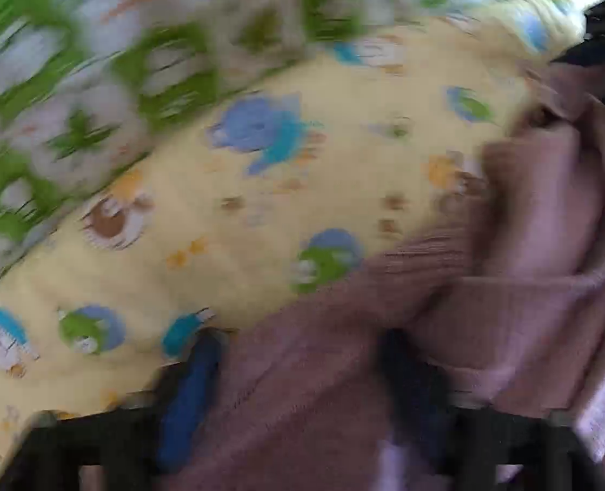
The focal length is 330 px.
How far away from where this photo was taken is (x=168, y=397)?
7.5 cm

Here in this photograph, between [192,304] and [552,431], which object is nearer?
[552,431]

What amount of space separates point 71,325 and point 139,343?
39 millimetres

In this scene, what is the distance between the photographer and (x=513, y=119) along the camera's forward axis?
0.16 meters

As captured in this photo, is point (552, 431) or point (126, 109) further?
point (126, 109)

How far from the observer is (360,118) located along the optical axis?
0.15m

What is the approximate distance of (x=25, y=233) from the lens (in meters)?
0.13

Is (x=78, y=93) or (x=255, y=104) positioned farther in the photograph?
(x=255, y=104)

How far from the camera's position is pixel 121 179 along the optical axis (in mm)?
142

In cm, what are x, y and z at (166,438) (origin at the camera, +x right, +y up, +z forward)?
(-3.3, -4.6, 6.6)

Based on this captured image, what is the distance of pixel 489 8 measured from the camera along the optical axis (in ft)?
0.64

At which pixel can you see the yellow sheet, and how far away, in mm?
(254, 189), 141 mm

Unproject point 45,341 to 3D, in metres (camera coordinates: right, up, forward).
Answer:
(-0.128, -0.047, 0.125)

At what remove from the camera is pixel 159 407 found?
7.2 cm

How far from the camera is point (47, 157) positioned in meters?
0.11

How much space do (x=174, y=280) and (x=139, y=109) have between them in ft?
0.26

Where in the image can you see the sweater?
[551,319]

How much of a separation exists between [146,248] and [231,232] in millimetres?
39

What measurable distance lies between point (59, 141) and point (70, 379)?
11.1 centimetres
